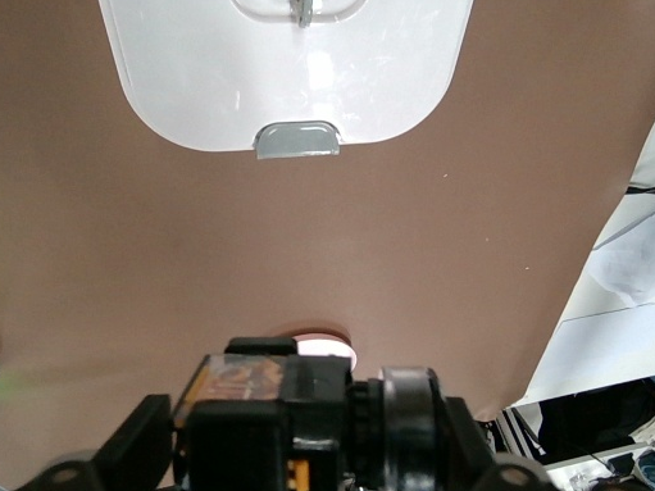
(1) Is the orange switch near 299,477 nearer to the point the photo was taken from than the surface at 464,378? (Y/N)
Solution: Y
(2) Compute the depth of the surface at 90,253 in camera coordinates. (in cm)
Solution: 62.8
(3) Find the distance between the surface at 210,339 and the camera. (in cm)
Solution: 80.9
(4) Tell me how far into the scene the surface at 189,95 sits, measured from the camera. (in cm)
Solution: 33.6
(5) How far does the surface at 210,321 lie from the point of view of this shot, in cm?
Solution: 77.5
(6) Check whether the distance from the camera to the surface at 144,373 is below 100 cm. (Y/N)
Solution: Y
